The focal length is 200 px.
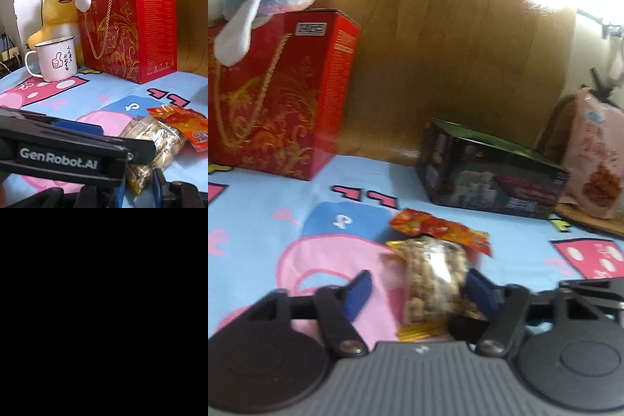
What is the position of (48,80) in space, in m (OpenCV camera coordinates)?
(-0.122, -0.053, 0.438)

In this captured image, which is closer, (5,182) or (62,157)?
(62,157)

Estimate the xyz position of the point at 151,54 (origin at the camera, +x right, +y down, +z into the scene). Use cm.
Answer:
(7.9, -8.6, 34.1)

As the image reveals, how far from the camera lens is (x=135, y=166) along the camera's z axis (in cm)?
13.8

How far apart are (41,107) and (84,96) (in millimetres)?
73

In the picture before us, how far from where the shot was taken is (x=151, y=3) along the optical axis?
0.304 meters

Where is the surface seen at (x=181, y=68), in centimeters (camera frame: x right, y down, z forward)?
(15.7, -7.7, 40.0)

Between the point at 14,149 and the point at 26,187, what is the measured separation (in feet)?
0.389

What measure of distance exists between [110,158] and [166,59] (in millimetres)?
315

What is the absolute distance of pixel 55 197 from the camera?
0.080 meters

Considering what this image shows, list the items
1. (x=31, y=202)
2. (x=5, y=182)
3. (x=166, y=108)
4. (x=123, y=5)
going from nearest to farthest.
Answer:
(x=31, y=202)
(x=5, y=182)
(x=166, y=108)
(x=123, y=5)

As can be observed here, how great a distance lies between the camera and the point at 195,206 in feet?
0.215

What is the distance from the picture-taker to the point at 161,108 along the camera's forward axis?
219 mm

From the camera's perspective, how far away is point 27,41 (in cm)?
49.4

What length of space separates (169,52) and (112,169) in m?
0.321

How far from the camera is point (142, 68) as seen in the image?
340mm

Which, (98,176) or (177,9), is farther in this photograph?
(177,9)

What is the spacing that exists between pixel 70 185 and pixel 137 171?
2.59 inches

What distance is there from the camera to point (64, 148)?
0.083 metres

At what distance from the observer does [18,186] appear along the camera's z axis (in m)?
0.177

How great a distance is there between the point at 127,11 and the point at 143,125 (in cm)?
23.2

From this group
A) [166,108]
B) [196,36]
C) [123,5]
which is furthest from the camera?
[196,36]

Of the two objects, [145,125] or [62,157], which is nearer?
[62,157]
